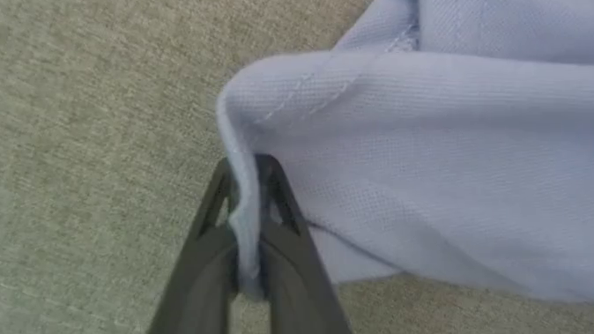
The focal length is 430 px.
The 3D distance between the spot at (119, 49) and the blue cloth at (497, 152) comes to 11.0 centimeters.
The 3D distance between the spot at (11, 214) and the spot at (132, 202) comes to 3.0 centimeters.
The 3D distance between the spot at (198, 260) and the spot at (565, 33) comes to 12.6 centimeters.
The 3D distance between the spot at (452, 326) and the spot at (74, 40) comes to 14.5 centimeters.
